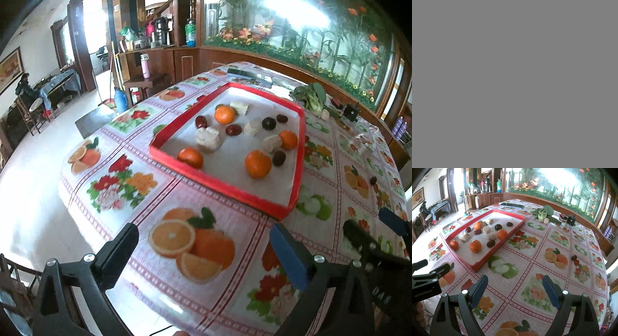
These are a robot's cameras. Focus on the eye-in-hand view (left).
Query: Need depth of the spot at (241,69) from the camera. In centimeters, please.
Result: It's roughly 52.3 centimeters from the lens.
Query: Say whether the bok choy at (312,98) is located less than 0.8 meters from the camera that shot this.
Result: Yep.
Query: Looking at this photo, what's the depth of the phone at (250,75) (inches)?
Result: It's roughly 18.1 inches from the lens.
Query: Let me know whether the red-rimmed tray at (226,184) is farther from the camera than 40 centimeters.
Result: Nope.
